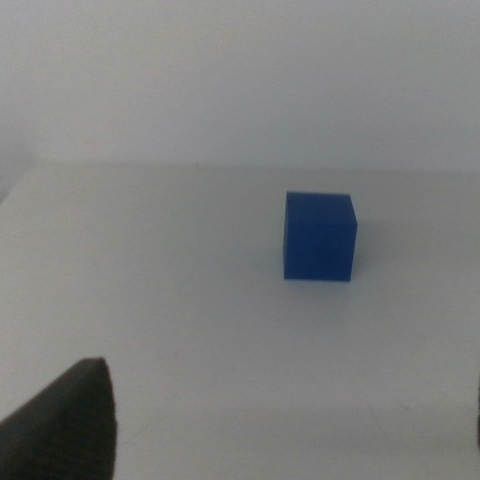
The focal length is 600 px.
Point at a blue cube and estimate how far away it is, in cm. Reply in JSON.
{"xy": [319, 238], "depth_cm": 44.0}
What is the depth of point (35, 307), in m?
0.424
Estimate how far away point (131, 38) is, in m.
0.581
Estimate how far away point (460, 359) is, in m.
0.389
